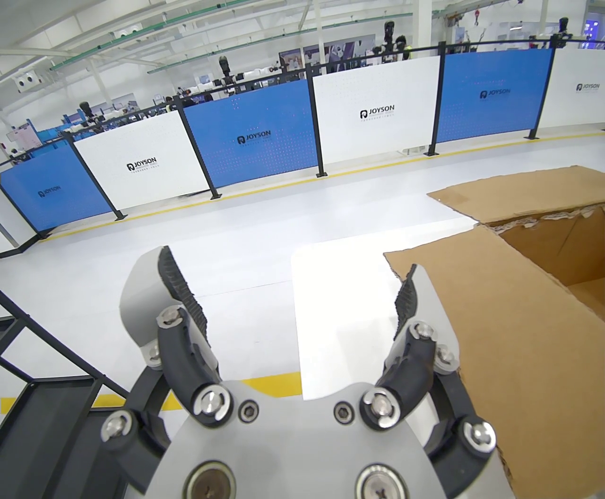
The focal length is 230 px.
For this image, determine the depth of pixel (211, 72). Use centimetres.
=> Relative to the camera, pixel (211, 72) sits at a depth of 560.6 centimetres.
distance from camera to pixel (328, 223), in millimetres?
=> The depth of pixel (328, 223) is 1951 millimetres.
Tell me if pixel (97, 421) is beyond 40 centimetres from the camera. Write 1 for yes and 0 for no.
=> 1
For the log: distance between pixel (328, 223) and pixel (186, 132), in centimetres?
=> A string stretched from pixel (328, 223) to pixel (186, 132) would measure 196.2 centimetres.
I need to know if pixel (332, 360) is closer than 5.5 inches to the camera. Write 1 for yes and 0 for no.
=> 0
